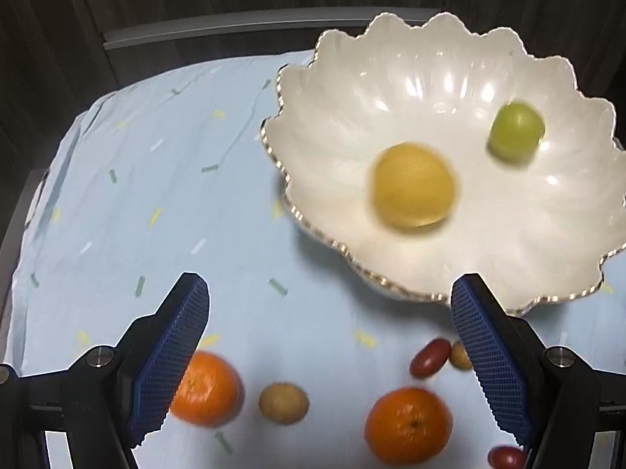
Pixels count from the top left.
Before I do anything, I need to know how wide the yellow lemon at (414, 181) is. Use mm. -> 55
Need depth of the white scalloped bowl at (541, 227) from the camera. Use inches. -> 10.5
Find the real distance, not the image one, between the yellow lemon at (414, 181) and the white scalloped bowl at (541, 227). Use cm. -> 12.0
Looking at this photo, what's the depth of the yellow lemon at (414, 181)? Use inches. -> 9.4
